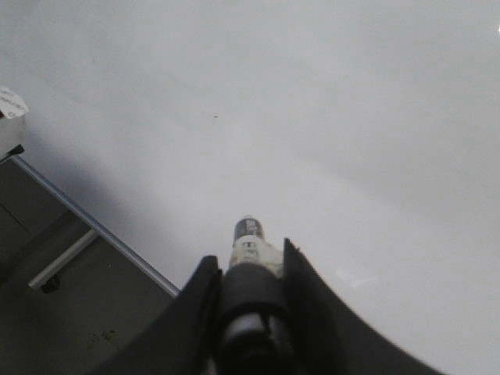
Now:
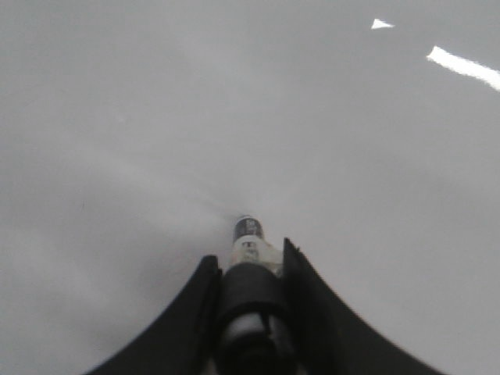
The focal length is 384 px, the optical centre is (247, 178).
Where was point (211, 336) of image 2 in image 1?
on the gripper
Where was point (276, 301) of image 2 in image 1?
on the gripper
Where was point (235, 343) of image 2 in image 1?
on the gripper
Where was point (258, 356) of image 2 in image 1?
on the gripper
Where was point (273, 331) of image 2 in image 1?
on the gripper
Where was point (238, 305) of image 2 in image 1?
on the gripper
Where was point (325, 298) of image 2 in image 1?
on the gripper
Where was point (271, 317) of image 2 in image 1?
on the gripper
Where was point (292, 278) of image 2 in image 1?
on the gripper
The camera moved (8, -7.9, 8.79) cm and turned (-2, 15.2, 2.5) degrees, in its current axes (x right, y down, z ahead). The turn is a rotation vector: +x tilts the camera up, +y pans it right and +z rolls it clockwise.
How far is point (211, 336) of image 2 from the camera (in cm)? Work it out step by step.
Same point in image 1: it moves with the camera, so can't triangulate
Depth ~ 7.7 cm
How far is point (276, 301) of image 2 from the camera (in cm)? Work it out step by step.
Same point in image 1: it moves with the camera, so can't triangulate
Depth ~ 8.5 cm
